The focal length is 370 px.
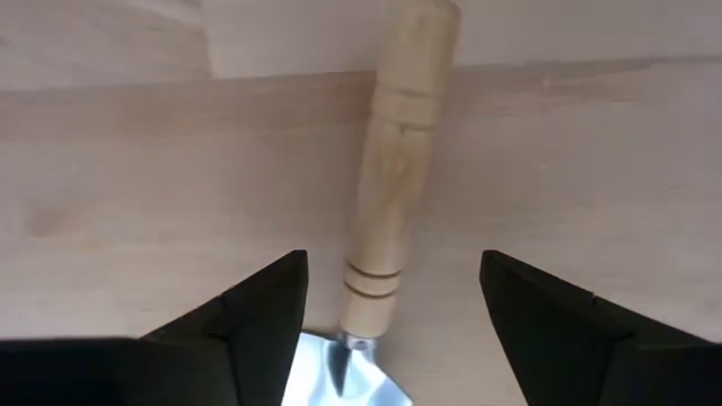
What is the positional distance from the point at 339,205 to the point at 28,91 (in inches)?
3.95

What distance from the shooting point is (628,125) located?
10.5 cm

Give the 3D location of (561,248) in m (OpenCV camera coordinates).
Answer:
(0.064, 0.014, 0.117)

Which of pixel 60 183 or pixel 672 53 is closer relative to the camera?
pixel 672 53

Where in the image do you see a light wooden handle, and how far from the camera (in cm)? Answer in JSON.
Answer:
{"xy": [394, 169], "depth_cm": 9.3}

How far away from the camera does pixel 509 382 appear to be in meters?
0.135

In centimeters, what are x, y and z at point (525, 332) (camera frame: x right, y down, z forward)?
(3.6, 2.8, 8.2)

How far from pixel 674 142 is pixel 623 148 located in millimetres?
14

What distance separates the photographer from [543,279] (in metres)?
0.082

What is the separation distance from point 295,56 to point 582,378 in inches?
3.99

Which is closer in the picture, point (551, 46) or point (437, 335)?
point (551, 46)

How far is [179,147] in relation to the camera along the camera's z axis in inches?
4.45

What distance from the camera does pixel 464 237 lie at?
11.8 cm

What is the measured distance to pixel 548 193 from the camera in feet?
0.368

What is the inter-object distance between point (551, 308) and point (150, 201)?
119 millimetres

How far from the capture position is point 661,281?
119 millimetres

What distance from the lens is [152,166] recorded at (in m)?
0.115
